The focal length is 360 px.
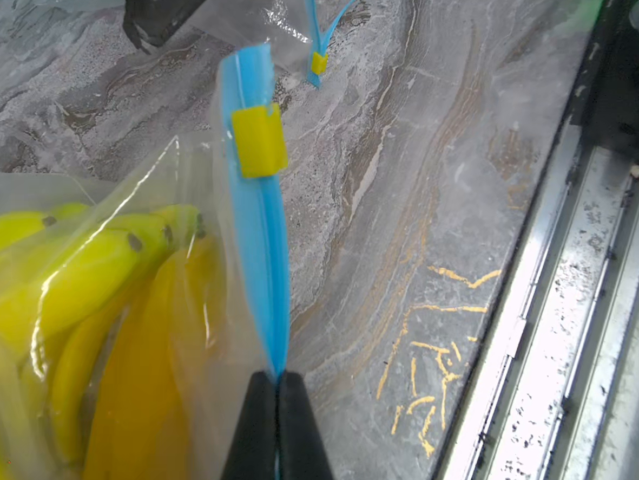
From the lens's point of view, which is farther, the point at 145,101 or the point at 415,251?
the point at 145,101

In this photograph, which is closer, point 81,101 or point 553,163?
point 553,163

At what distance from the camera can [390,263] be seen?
23.9cm

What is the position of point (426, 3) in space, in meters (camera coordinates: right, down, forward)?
(0.082, -0.174, 0.275)

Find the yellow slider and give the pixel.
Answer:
(258, 140)

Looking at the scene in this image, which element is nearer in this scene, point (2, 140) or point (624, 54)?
point (624, 54)

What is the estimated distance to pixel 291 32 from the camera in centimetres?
27.5

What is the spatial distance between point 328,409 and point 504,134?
0.651 feet

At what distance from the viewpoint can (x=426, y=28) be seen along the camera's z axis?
0.270 m

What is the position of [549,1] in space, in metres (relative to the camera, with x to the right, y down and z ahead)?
(0.168, -0.165, 0.268)

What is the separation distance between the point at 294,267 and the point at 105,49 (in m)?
0.253

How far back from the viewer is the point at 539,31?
0.864ft

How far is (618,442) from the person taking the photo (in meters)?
0.215

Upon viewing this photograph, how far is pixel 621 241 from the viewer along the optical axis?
0.233m

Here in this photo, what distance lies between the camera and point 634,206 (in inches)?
9.30

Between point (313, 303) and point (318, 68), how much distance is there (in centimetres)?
15.4

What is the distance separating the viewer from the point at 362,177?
251 mm

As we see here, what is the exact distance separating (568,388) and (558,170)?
11.8cm
